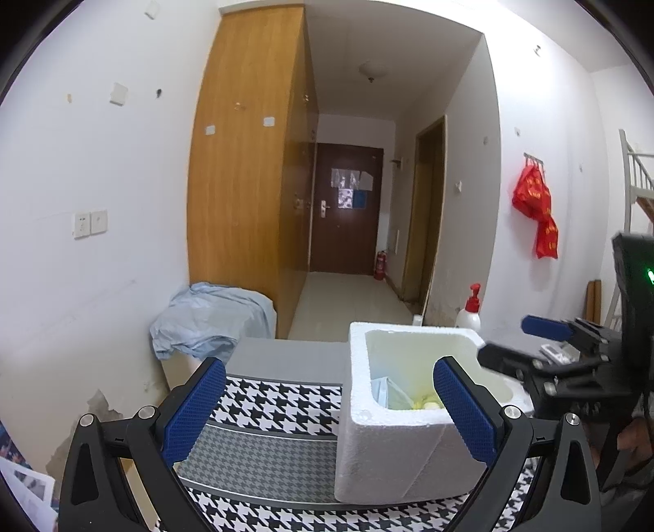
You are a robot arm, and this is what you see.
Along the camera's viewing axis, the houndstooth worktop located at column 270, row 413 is 35.2 centimetres out.
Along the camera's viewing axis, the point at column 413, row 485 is 18.6 centimetres out.
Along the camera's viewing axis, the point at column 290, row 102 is 117.6 centimetres out.
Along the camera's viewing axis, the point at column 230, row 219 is 133.2 centimetres out.
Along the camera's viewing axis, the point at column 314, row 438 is 31.4 centimetres out.
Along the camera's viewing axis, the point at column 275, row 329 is 144.5 centimetres out.
